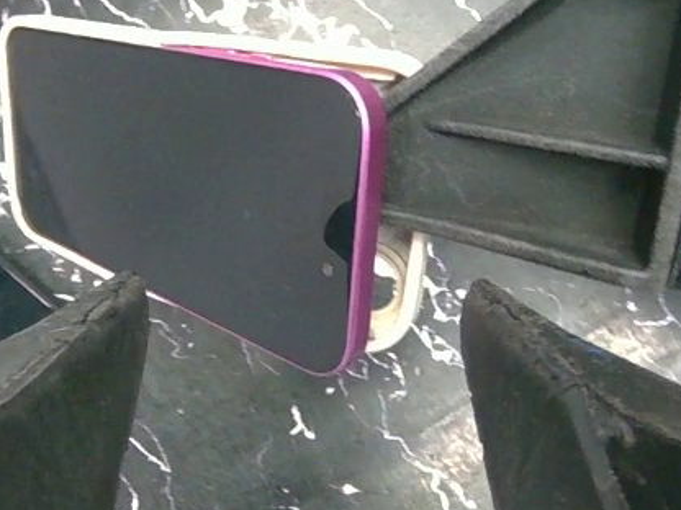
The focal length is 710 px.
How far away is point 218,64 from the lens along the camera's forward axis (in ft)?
0.524

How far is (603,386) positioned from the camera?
9.0 cm

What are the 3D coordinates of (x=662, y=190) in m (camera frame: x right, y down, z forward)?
(0.057, -0.012, 0.128)

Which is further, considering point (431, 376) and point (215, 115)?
point (431, 376)

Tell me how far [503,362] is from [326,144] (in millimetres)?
58

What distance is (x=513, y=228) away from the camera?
5.95 inches

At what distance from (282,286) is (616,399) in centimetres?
9.2

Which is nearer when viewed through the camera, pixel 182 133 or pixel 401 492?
pixel 182 133

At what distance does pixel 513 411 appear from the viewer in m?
0.111

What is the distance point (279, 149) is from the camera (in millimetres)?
154

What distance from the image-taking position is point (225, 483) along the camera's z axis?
0.316m

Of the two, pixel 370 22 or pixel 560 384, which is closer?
pixel 560 384

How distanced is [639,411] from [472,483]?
24.6 centimetres

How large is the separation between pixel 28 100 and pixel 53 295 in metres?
0.136

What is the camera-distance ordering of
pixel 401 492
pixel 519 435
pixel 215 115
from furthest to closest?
pixel 401 492, pixel 215 115, pixel 519 435

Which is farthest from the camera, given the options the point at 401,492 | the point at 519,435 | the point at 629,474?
the point at 401,492

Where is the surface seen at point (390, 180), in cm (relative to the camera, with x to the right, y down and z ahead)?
(1.1, -1.7, 15.8)

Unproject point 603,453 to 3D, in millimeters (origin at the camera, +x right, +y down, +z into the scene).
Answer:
(28, 21, 78)

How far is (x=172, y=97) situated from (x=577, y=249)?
3.96 inches

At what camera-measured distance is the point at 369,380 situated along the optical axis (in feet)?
1.038

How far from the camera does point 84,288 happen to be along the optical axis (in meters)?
0.325

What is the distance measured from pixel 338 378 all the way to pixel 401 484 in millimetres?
53

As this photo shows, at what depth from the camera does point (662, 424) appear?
76mm
